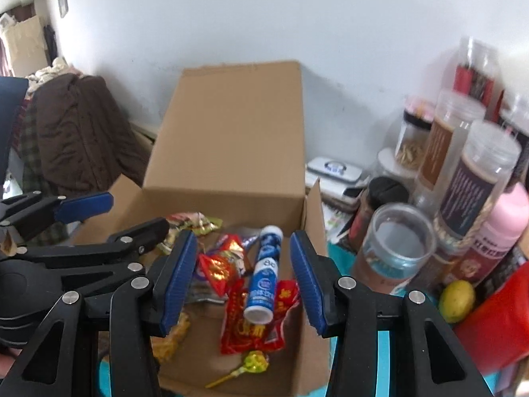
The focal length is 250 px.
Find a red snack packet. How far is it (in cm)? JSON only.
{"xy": [223, 265], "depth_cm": 25.2}
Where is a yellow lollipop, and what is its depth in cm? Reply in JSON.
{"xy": [256, 362], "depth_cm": 19.4}
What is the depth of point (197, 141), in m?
0.359
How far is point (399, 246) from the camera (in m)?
0.215
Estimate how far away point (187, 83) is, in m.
0.423
